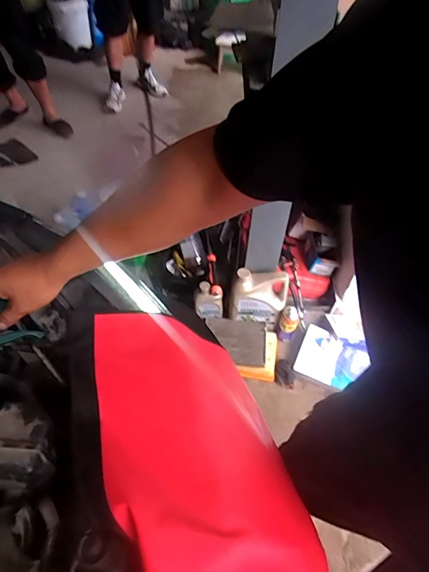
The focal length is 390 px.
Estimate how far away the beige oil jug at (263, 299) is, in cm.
148.5
